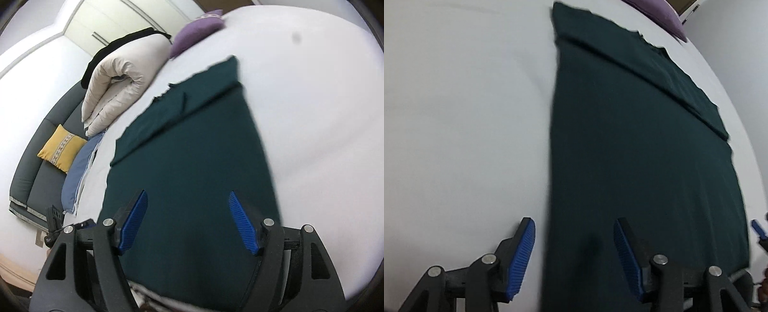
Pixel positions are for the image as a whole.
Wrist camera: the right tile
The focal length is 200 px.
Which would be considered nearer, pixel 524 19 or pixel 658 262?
pixel 658 262

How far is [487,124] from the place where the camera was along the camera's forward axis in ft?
0.503

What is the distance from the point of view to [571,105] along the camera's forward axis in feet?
0.635

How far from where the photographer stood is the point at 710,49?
1.657m

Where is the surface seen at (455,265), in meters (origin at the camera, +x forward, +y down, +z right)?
(0.098, 0.071, -0.080)

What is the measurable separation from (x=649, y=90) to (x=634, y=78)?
0.093ft

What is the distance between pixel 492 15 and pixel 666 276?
1.146 feet

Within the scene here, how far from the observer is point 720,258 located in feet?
0.652

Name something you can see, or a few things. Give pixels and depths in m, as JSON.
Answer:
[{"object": "dark green garment", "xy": [636, 148], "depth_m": 0.201}, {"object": "white bed", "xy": [429, 109], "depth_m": 0.133}]

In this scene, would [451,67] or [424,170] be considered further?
[451,67]

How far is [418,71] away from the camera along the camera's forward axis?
13.9 cm

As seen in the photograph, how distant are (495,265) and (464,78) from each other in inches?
6.71

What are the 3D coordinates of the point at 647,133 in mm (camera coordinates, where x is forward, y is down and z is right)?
(219, -27, 83)

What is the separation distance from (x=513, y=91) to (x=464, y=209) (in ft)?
0.394

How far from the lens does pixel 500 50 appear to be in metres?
0.197

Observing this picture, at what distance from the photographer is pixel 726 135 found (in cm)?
38.1

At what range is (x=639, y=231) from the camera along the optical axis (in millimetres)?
160
